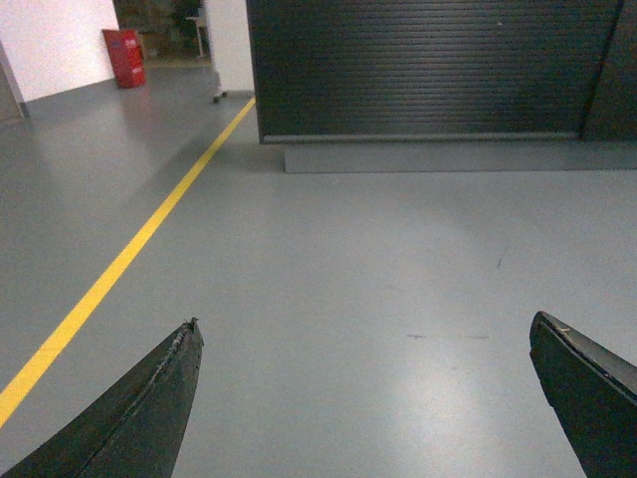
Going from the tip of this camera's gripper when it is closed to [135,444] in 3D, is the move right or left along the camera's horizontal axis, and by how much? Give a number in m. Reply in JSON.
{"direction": "left", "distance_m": 0.043}

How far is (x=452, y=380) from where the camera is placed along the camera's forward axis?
31.32 inches

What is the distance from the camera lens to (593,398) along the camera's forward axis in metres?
0.08

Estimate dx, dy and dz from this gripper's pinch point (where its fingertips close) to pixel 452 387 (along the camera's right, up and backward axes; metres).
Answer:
(0.235, -0.251, -0.682)

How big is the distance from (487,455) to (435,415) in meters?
0.10

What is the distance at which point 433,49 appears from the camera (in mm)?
1535

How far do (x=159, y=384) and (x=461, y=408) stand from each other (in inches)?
30.39

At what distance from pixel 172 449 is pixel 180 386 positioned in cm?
1.3

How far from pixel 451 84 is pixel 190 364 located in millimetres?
1735

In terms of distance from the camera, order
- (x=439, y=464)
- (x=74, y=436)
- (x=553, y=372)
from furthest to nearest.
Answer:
(x=439, y=464), (x=553, y=372), (x=74, y=436)

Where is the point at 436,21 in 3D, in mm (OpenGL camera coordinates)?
(406, 847, -1486)

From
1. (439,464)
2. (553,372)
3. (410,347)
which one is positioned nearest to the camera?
(553,372)

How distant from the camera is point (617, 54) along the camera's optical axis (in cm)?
152.6

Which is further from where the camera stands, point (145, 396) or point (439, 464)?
point (439, 464)

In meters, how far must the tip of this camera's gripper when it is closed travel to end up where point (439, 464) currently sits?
0.68

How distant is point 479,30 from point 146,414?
176.7 centimetres

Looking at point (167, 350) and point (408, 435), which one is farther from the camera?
point (408, 435)

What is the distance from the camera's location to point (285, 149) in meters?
1.78

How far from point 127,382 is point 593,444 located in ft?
0.30

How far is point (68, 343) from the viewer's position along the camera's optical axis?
2.960ft

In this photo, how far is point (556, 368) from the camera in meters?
0.09

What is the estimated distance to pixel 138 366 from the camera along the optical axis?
0.267 feet

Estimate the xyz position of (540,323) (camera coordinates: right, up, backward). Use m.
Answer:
(0.050, -0.018, -0.094)

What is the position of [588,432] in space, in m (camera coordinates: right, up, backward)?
(0.052, -0.037, -0.080)

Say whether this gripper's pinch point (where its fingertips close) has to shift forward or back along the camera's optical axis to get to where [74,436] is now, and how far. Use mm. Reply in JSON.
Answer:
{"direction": "back", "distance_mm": 34}

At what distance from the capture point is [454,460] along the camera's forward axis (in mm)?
665

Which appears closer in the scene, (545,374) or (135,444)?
(135,444)
